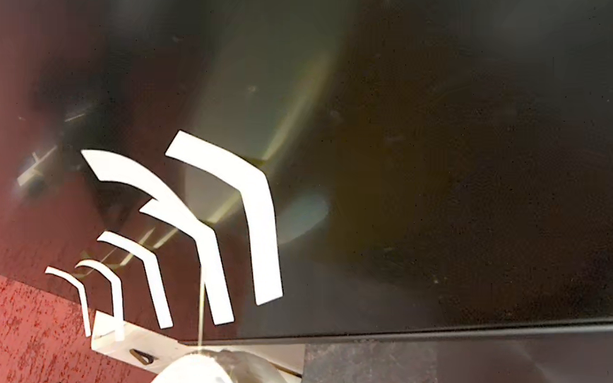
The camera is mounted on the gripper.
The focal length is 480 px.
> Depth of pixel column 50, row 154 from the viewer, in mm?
It's roughly 196 mm from the lens.
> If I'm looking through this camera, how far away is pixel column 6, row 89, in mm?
156 mm, roughly.
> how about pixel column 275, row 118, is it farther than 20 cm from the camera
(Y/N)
N
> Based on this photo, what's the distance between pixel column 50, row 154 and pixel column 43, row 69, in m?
I'd say 0.065 m.
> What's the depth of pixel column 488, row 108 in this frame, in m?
Depth: 0.137 m.
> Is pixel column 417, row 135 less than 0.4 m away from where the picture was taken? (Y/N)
Y
